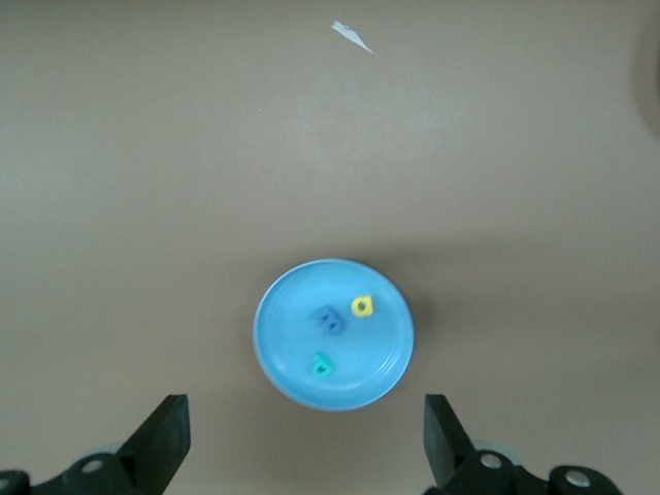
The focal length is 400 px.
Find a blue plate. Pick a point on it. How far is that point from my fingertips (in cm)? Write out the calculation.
Where the fingertips would meet: pixel (308, 403), depth ≈ 16.4 cm
Blue plate: pixel (333, 348), depth ≈ 51.7 cm
Forward = object depth - fingertip depth = 51.7 - 16.4 = 35.3 cm
Right of the fingertips ≈ 1.1 cm
Down from the fingertips ≈ 6.2 cm
Distance = √(forward² + right² + down²) = √(35.3² + 1.1² + 6.2²) = 35.9 cm
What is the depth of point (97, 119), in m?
0.499
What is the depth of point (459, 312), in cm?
50.3
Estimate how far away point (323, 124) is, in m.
0.477
